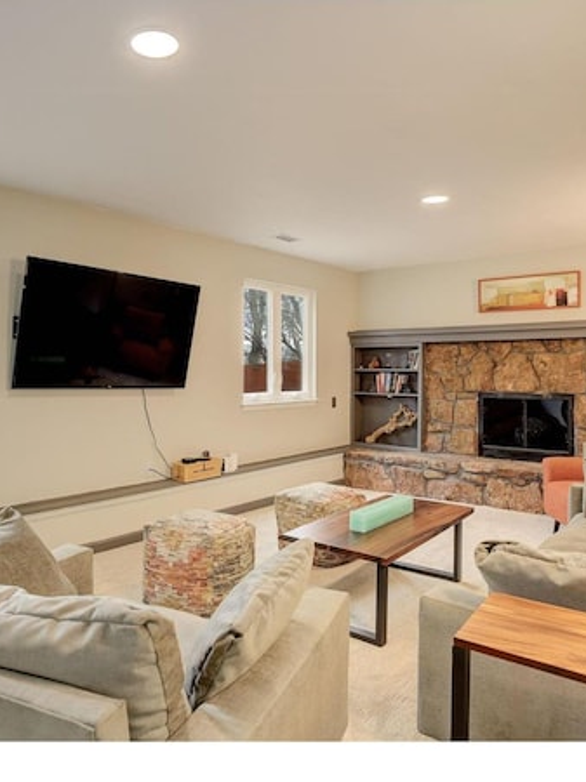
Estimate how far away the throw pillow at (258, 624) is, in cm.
133.4
